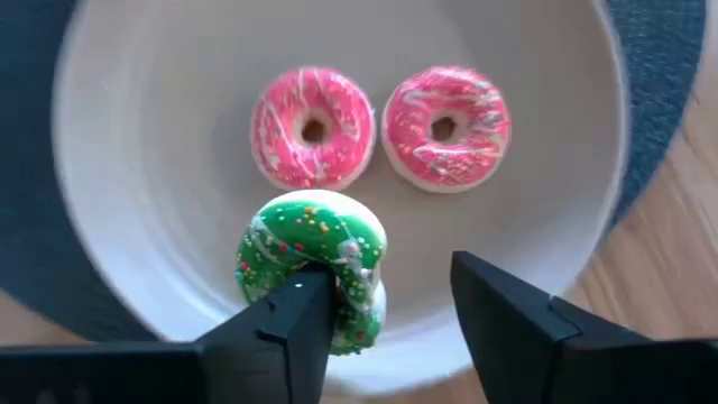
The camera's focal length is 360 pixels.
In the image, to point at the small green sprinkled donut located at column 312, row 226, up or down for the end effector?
up
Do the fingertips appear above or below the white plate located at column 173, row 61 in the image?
below
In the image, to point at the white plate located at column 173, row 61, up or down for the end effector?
up
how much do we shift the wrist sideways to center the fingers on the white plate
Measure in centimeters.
left 9.2 cm
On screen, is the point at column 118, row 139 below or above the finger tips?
above
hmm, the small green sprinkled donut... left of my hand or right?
left
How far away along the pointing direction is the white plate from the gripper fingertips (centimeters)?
~6.7 cm
